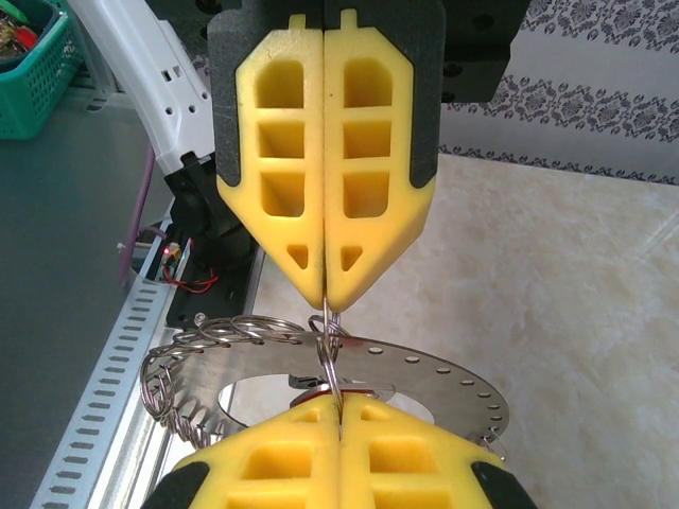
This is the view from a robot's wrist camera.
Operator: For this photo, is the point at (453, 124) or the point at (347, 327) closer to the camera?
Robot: the point at (347, 327)
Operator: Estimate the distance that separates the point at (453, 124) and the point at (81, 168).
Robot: 0.553 metres
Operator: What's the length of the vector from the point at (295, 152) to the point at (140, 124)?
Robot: 0.598 metres
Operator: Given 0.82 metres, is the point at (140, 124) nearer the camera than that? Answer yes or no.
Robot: yes
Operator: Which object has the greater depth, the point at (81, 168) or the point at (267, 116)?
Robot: the point at (81, 168)
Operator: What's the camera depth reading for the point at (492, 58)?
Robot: 0.123 metres
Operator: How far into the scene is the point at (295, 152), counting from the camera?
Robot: 0.102 metres
